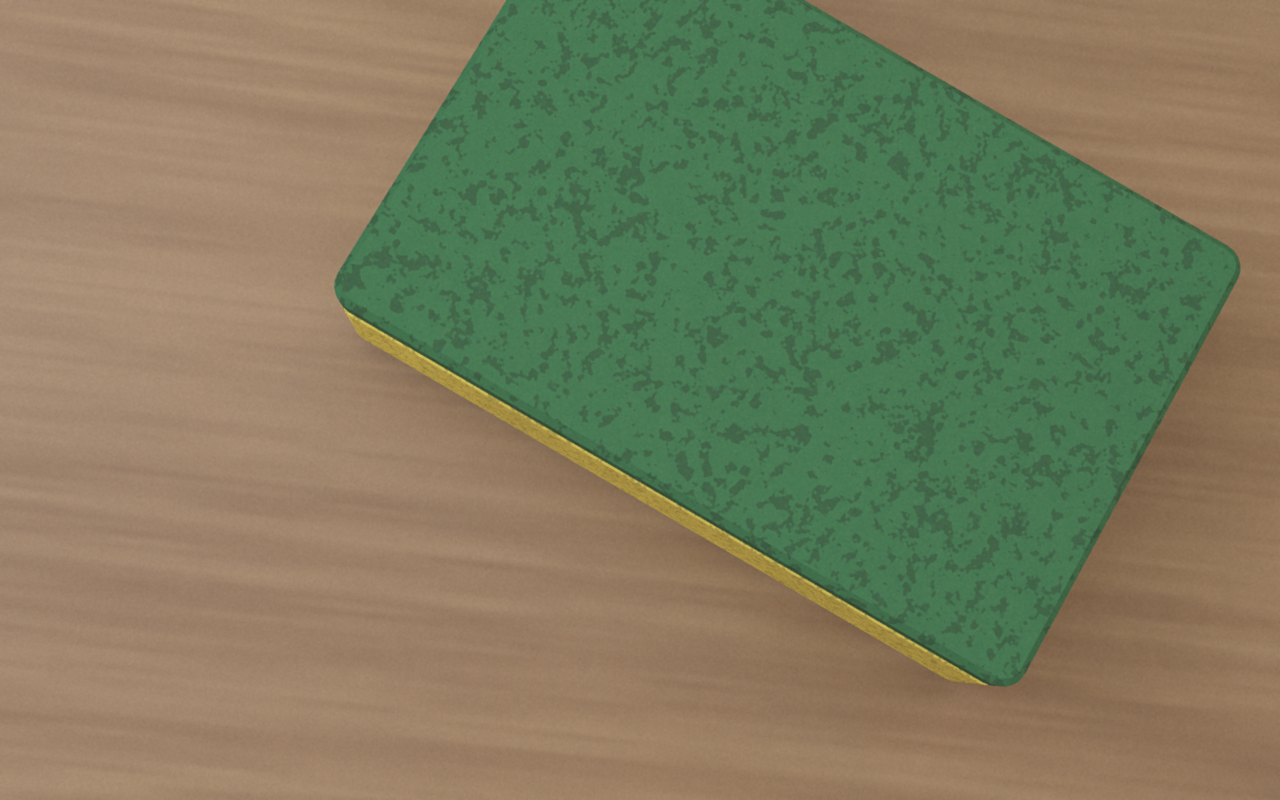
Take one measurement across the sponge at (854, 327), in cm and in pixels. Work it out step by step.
Actual span: about 9.9 cm
Edge pixels: (449, 92), (1126, 485)
Apparent span = sqrt((1126 - 449)^2 + (485 - 92)^2) = 783 px
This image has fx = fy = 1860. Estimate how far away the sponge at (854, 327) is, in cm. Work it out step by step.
Depth = focal length * actual span / apparent span = 1860 * 9.9 / 783 = 23.5 cm
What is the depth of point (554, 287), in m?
0.234
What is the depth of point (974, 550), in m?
0.233
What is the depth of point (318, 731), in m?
0.253
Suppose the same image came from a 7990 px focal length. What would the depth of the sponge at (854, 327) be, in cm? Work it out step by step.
Depth = focal length * actual span / apparent span = 7990 * 9.9 / 783 = 101.0 cm
